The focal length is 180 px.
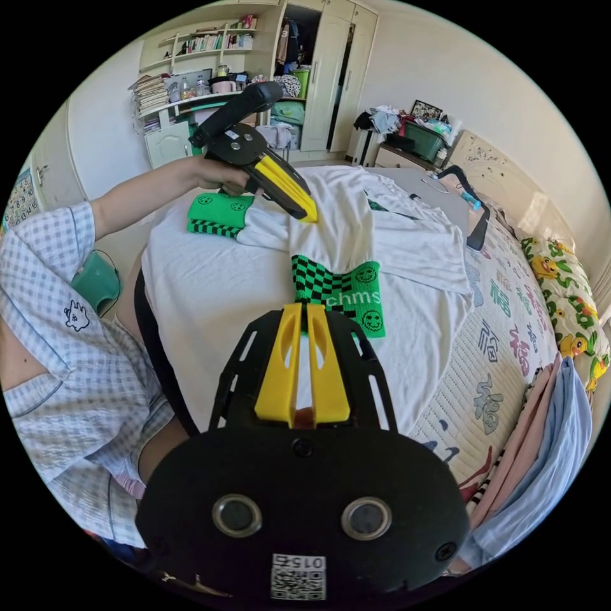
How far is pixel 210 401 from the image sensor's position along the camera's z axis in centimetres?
13.7

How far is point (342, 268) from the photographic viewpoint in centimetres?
21.6

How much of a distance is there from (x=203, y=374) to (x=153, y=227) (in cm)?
26.9

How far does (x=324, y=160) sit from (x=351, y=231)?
2.433 meters

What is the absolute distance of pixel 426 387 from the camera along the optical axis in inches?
6.29

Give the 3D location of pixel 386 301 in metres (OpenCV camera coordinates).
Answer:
(0.100, -0.010, 0.205)

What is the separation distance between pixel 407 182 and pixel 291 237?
0.654 m

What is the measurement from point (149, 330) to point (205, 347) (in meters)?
0.126

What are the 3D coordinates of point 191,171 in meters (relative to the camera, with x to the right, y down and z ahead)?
(-0.141, -0.174, 0.160)

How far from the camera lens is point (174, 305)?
0.568ft

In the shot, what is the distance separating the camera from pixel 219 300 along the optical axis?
0.582 feet

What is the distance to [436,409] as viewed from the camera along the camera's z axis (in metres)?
0.154

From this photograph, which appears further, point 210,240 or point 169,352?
point 210,240

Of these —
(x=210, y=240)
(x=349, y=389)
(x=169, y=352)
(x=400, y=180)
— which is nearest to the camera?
(x=349, y=389)

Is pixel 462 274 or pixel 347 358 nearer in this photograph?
pixel 347 358

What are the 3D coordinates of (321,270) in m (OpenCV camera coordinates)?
(0.020, -0.045, 0.206)

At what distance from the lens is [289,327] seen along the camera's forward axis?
0.341 feet

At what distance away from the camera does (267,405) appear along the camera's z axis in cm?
6.2

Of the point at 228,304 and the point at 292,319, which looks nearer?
the point at 292,319

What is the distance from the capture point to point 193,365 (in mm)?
150

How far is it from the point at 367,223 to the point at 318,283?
155mm

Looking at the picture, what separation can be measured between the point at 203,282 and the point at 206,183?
5.35 inches

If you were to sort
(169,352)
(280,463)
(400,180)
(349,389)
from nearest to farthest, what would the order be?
1. (280,463)
2. (349,389)
3. (169,352)
4. (400,180)
